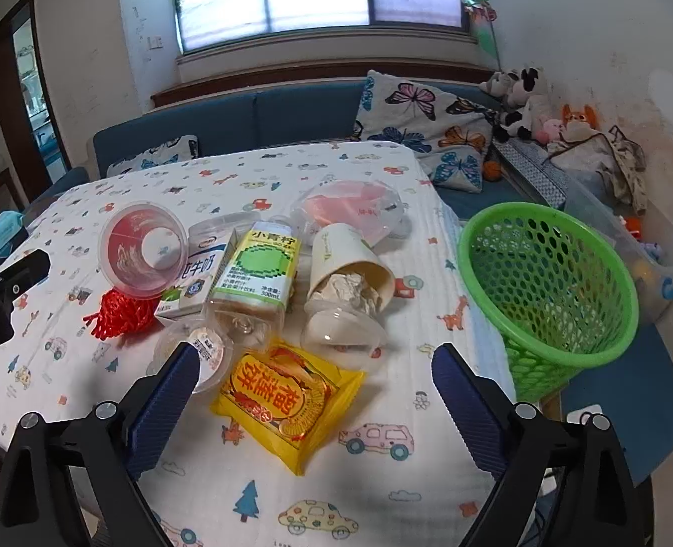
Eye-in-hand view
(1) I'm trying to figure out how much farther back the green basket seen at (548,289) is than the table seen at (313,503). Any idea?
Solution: 27.6 cm
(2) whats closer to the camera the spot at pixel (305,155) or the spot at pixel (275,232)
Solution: the spot at pixel (275,232)
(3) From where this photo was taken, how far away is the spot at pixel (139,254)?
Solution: 28.0 cm
